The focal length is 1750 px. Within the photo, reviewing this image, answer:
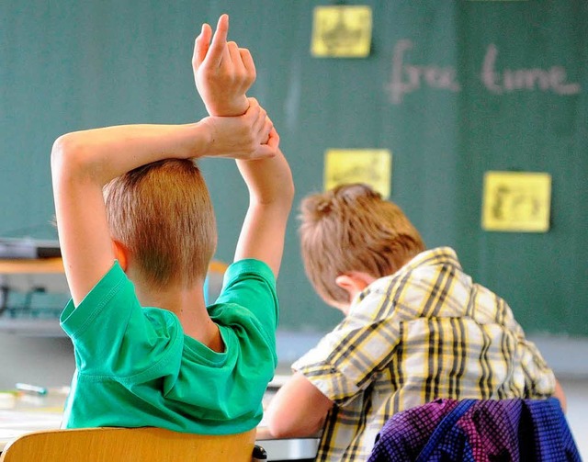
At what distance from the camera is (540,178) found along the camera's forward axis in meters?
4.96

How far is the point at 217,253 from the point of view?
16.5 ft

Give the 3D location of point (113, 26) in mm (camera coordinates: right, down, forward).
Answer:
(-519, -589, 5039)

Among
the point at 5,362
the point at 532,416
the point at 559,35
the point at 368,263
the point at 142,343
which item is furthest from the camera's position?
the point at 559,35

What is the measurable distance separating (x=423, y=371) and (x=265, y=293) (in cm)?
55

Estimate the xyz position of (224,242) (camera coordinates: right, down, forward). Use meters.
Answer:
(-0.20, 0.03, 5.05)

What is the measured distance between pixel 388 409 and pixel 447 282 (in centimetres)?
27

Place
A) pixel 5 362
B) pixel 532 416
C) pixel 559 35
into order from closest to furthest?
pixel 532 416 < pixel 5 362 < pixel 559 35

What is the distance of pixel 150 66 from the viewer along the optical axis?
5039 mm

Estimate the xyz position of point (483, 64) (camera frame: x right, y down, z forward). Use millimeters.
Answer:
(542, -475, 5016)

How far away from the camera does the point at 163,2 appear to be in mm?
5059

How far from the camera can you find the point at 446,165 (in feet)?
16.4

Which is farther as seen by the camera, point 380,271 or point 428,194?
point 428,194

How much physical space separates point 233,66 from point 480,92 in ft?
10.3

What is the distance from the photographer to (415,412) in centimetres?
231

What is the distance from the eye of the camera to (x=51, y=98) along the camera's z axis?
5.03 meters

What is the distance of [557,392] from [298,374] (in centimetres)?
83

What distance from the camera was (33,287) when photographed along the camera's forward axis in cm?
445

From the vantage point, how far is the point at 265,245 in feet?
7.76

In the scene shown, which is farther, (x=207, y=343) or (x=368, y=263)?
(x=368, y=263)

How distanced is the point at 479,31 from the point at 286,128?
62cm

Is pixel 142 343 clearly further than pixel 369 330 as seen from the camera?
No

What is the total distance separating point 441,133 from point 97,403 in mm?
3227
